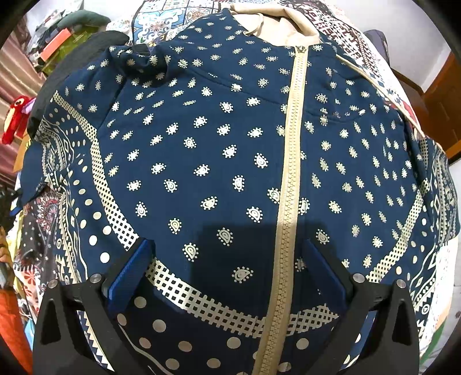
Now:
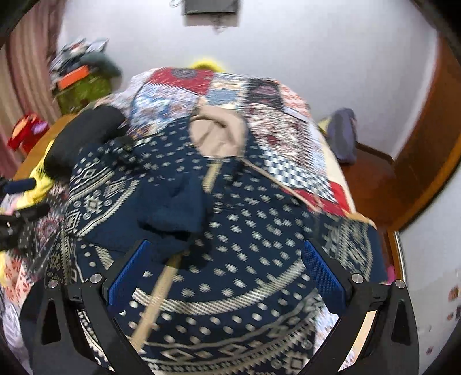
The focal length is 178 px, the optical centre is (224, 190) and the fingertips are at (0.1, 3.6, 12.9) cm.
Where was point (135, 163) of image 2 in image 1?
[159, 65]
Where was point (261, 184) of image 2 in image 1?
[362, 88]
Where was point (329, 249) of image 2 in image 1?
[432, 186]
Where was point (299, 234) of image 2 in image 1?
[409, 162]
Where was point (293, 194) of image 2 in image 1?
[396, 107]
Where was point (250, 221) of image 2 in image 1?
[364, 140]
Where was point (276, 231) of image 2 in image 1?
[390, 156]
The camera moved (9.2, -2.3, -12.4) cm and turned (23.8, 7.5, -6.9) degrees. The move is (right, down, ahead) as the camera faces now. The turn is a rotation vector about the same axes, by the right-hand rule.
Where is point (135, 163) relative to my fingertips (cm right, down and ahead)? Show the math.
In image 1: (159, 65)
Lens distortion: too large to triangulate
Estimated depth ~ 30.7 cm
Right of the camera ~ -17.2 cm
Down from the camera ~ -5.3 cm
From the fingertips = (right, down, depth) - fingertips = (-17.2, -5.3, 30.7) - (0.1, 3.6, 12.9) = (-17.3, -8.9, 17.8) cm
Between the fingers? no
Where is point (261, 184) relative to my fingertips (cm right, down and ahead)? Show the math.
In image 1: (362, 88)
Lens distortion: too large to triangulate
Estimated depth ~ 32.2 cm
Right of the camera ~ 6.8 cm
Down from the camera ~ -1.2 cm
From the fingertips = (right, down, depth) - fingertips = (6.8, -1.2, 32.2) - (0.1, 3.6, 12.9) = (6.7, -4.8, 19.3) cm
Between the fingers? no
